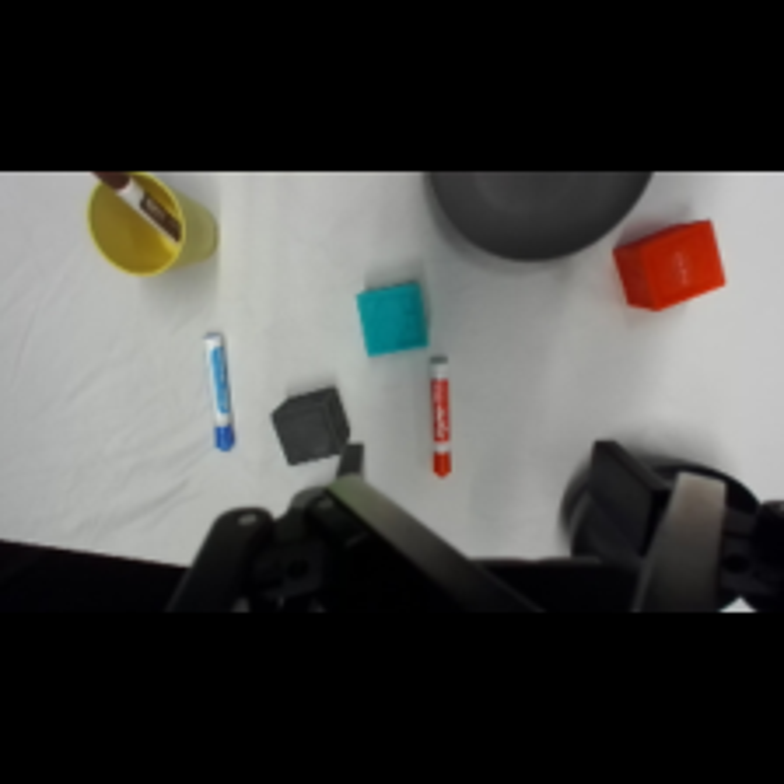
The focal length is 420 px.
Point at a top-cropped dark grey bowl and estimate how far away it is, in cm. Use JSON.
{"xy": [533, 211], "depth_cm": 38.4}
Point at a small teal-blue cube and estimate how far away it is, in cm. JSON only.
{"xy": [393, 316], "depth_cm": 37.3}
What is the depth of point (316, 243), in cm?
40.7
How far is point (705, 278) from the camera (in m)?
0.343
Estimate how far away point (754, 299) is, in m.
0.395
